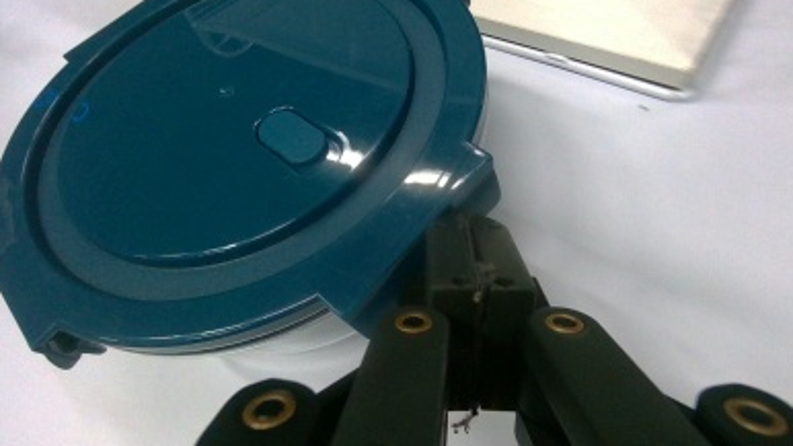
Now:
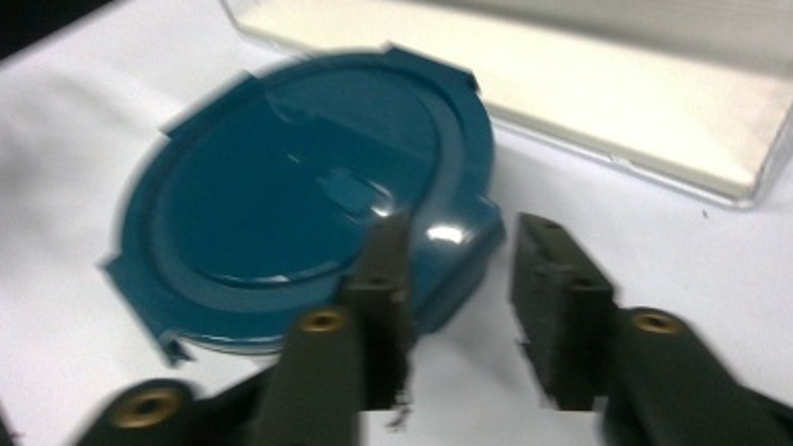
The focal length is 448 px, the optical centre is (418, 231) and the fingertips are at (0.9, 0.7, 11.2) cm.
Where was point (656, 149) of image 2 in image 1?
[595, 40]
